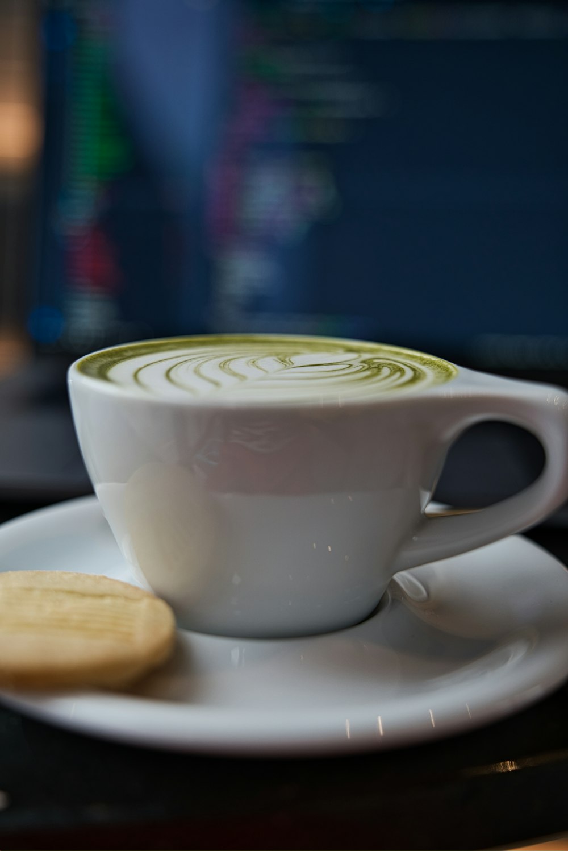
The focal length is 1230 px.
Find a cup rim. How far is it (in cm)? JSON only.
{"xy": [264, 404], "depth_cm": 29.4}
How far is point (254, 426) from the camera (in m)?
0.295
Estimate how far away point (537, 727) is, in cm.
28.8
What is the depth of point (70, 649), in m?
0.275
